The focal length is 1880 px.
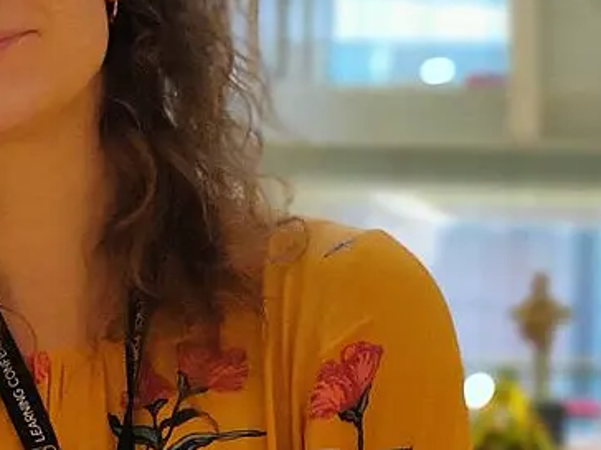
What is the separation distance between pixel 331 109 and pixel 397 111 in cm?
56

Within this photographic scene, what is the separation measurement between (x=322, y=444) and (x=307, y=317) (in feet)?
0.38

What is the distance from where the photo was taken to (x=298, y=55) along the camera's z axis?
48.6 feet

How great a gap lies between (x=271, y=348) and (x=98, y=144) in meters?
0.25

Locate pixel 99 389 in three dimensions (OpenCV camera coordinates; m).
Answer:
(-0.18, 0.14, 1.63)

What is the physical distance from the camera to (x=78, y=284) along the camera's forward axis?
1.68 m

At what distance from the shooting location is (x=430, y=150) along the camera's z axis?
16.2 m

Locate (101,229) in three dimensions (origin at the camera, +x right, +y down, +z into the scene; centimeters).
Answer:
(-18, 0, 169)

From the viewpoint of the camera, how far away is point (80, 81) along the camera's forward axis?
5.24 feet

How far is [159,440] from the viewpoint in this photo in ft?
5.23

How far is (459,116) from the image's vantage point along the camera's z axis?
51.3 ft

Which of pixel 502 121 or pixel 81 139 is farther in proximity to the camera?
pixel 502 121

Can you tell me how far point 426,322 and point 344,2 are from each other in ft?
44.4

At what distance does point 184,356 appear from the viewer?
1.63 metres

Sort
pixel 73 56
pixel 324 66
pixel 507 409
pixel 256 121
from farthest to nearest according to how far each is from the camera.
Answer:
pixel 324 66 > pixel 507 409 > pixel 256 121 > pixel 73 56

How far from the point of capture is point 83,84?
1609 mm

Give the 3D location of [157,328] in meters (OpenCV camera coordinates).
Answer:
(-0.12, 0.09, 1.64)

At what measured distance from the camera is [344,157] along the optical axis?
52.1 ft

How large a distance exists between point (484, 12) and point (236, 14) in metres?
12.7

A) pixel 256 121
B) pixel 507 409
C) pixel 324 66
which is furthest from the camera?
pixel 324 66

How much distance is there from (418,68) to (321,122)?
91 centimetres

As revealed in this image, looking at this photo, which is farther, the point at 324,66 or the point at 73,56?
the point at 324,66

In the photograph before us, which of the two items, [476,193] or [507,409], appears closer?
[507,409]
